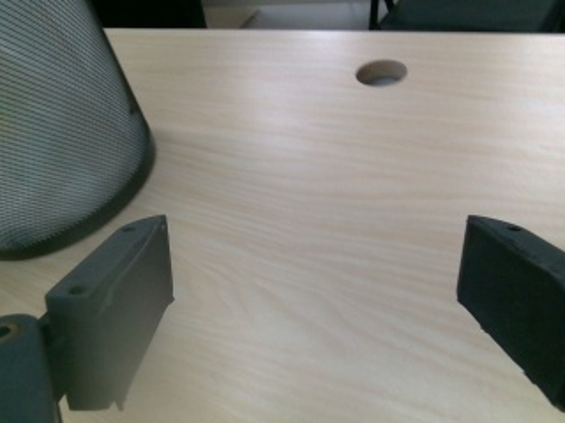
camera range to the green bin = not in view
